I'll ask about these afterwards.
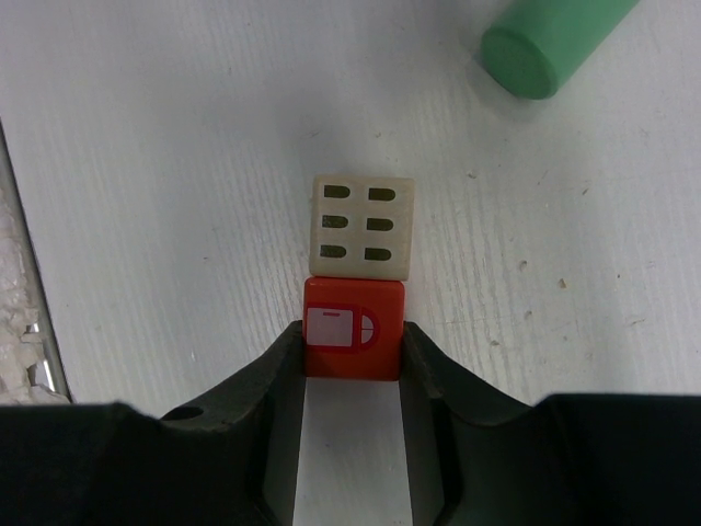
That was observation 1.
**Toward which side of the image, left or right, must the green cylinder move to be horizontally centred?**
Left.

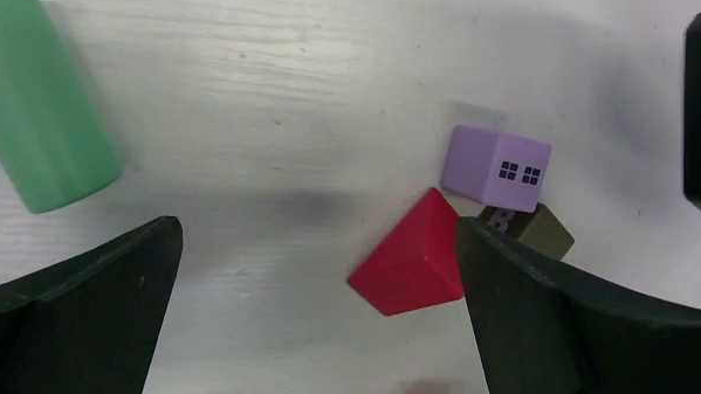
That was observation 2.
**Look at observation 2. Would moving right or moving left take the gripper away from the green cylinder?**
Right.

